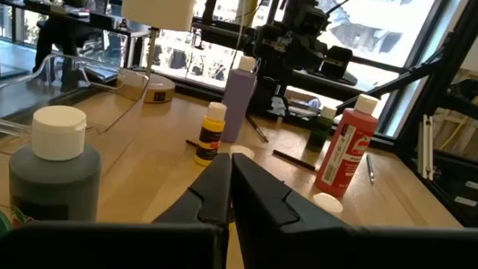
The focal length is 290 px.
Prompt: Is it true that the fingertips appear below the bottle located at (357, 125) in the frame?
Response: Yes.

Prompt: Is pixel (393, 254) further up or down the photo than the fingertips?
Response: In the photo, pixel (393, 254) appears further down.

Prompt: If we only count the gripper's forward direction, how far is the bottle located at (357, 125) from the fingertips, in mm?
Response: It's 294 mm.

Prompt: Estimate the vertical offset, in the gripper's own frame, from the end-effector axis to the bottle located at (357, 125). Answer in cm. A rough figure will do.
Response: The up/down move of the end effector in its own frame that lines it up with the bottle located at (357, 125) is 10 cm down.

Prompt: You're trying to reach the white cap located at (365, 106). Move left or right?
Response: Right, no doubt.

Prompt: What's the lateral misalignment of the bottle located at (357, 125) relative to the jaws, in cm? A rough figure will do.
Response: Estimate: 22 cm to the right.

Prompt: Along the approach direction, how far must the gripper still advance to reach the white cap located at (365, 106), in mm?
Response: Close to 305 mm.

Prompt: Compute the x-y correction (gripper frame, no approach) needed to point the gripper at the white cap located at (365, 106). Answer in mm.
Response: The gripper should go 228 mm to the right and 77 mm down.

